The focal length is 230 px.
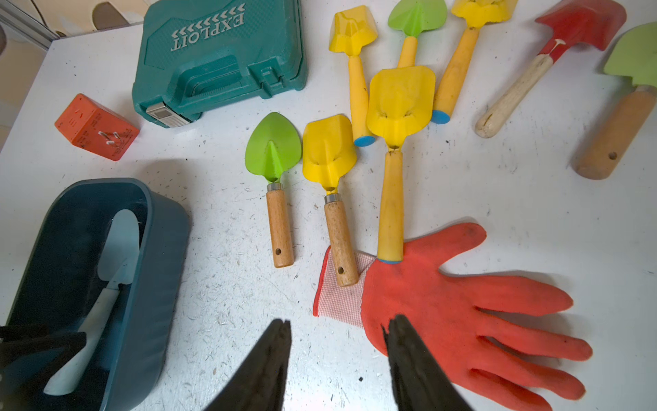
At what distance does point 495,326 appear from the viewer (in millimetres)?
197

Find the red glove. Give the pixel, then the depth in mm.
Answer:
(462,313), 204 mm

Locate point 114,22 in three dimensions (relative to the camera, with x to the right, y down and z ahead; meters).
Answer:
(-0.467, -0.353, 0.488)

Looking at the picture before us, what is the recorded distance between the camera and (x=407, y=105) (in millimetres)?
233

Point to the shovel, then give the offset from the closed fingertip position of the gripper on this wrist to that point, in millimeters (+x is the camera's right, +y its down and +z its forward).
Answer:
[117, 245], offset (-292, 6, 214)

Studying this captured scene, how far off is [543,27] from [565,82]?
0.073m

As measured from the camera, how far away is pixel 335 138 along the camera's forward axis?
26.6 cm

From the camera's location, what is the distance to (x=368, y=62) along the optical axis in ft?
1.013

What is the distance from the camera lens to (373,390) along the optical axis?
0.705 ft

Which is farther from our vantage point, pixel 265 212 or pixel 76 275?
pixel 76 275

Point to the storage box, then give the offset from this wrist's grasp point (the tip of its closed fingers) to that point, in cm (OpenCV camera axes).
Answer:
[156, 249], offset (-19.3, -0.1, 15.5)

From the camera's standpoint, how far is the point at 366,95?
0.271 meters

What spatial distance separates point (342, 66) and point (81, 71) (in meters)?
0.534

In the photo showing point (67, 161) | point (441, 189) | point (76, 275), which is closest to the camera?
point (441, 189)

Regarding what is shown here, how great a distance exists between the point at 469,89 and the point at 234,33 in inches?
11.84

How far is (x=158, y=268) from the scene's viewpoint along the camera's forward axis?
25.4cm

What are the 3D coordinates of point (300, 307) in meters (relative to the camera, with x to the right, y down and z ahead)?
(-0.036, 0.107, 0.249)

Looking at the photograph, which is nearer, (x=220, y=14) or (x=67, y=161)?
(x=220, y=14)

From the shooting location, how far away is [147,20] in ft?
1.149

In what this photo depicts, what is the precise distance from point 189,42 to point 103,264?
11.93 inches
